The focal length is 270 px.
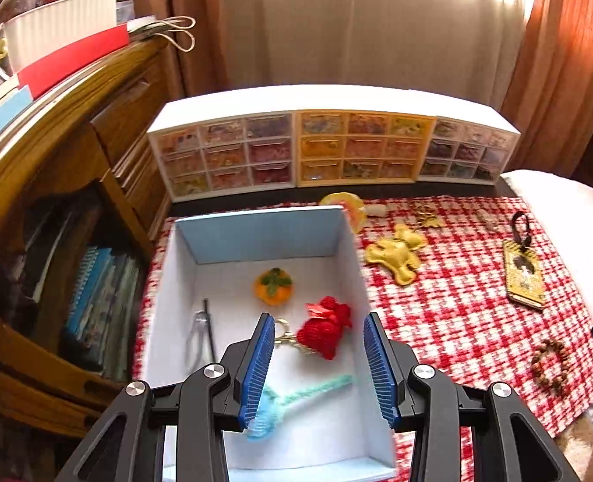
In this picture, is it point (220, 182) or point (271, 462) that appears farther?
point (220, 182)

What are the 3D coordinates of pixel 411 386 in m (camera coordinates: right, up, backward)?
(0.035, -0.044, -0.068)

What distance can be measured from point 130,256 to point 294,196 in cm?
35.7

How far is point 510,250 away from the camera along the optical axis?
0.279 metres

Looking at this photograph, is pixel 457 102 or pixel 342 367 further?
pixel 457 102

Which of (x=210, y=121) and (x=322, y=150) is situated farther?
(x=322, y=150)

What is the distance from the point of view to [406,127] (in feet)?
1.003

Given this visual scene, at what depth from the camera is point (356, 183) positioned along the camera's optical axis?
0.369 metres

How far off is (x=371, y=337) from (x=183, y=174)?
1.045ft

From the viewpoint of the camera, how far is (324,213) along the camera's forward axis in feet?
0.778

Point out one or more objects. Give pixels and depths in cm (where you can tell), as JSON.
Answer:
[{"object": "turquoise crochet flower", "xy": [289, 400], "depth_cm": 17.8}, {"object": "orange charm", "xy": [274, 286], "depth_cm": 24.2}, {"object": "pale blue box", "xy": [256, 234], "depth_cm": 25.3}, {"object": "yellow bear charm", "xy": [399, 251], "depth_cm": 27.0}, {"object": "red knitted charm", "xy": [326, 330], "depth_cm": 20.6}, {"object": "wooden desk", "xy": [55, 150]}]

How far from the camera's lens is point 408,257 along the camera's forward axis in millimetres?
272

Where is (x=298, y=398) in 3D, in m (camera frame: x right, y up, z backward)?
(-0.001, -0.122, -0.183)

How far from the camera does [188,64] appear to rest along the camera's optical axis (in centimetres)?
63.9

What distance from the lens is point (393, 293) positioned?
0.257 meters

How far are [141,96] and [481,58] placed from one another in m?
1.196

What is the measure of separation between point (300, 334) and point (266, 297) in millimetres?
51

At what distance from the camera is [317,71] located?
0.825 meters
